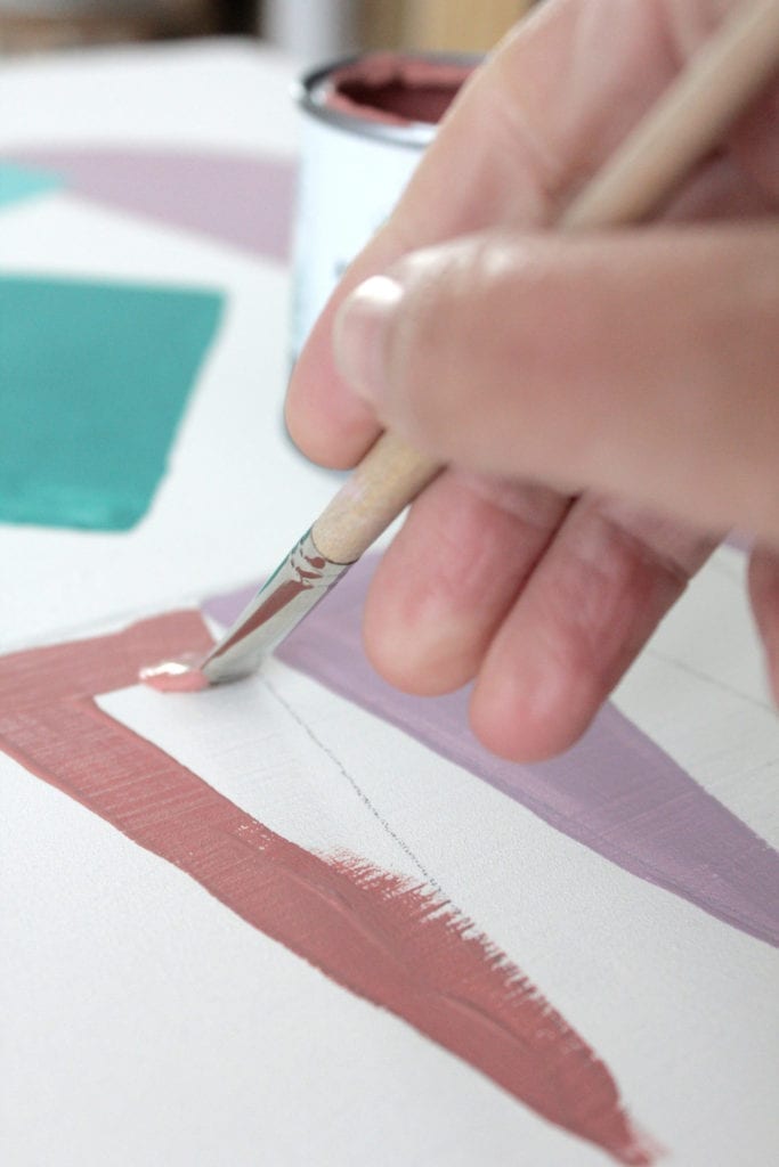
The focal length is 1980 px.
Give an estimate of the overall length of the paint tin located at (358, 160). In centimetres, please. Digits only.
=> 7.7
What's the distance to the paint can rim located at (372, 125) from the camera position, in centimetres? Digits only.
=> 45.1
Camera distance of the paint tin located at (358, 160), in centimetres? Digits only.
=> 45.6
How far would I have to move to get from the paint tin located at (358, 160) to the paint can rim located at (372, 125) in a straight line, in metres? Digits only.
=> 0.009
